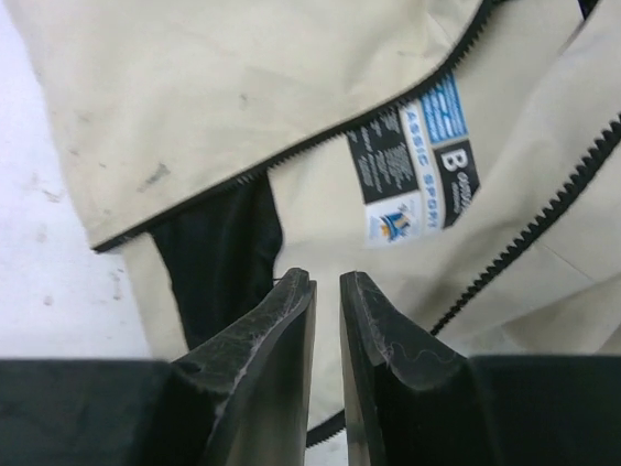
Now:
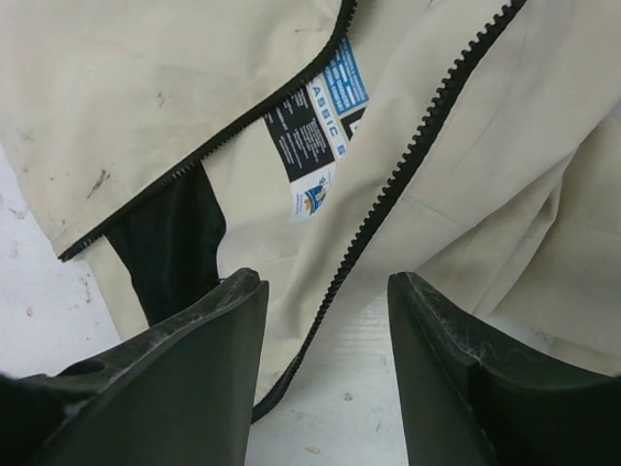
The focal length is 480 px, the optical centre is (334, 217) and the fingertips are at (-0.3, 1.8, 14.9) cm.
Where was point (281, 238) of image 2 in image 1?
[349, 261]
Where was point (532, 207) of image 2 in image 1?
out of view
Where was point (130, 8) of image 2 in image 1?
[229, 5]
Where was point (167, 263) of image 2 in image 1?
[217, 271]
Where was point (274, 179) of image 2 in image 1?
[348, 199]
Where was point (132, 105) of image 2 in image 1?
[210, 102]
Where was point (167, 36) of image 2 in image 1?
[264, 39]
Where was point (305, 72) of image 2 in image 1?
[404, 96]
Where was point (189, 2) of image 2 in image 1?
[295, 9]
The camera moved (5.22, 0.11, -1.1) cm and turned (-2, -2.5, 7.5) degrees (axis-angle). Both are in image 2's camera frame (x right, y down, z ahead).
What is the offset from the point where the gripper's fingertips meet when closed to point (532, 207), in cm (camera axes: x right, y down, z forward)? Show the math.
Same point in image 1: out of view, so can't triangulate
Depth ≈ 19.3 cm
Right of the camera = (x − centre x) × depth / focal length = (532 − 334) × 19.3 / 480 = 8.0 cm
Down from the camera = (y − centre y) × depth / focal length = (207 − 217) × 19.3 / 480 = -0.4 cm
Offset = (right, down, depth) − fingertips = (8.0, -0.4, 19.3) − (-0.3, 1.8, 14.9) = (8.3, -2.2, 4.4) cm
Would closing now pinch that exact spot? no
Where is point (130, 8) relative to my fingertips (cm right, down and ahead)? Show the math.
Same point in image 1: (229, 5)
Lens distortion: small
Corrected for the turn = (229, 5) rotated by (2, 2.5, -7.5) degrees = (221, 1)
Parallax in x = 221 − 130 = 91 px
Pixels from centre = 221 − 334 = -113 px
Depth = (focal length × move right − pixels from centre × move ahead) / parallax = (480 × 5.22 − (-113) × (-1.1)) / 91 = (2505.6 − 124.3) / 91 = 2381.3 / 91 = 26.2 cm
Right of the camera ≈ -11.3 cm
Down from the camera ≈ -11.6 cm
Offset = (right, down, depth) − fingertips = (-11.3, -11.6, 26.2) − (-0.3, 1.8, 14.9) = (-11.0, -13.4, 11.3) cm
Would closing now pinch that exact spot? no
